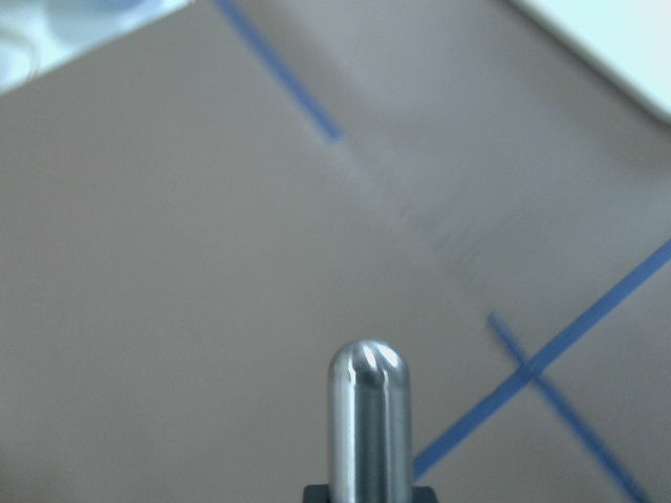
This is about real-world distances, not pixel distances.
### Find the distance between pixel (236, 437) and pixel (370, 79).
27.7 cm.

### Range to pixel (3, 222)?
33.2 cm.

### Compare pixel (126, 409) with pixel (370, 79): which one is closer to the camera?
Pixel (126, 409).

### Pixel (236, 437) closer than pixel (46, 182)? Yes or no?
Yes.

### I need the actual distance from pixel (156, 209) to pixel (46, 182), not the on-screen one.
8.4 cm.

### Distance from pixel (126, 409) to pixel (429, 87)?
30.8 cm.

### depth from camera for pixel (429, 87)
37.9 cm.

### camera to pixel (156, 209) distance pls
33.6 cm.

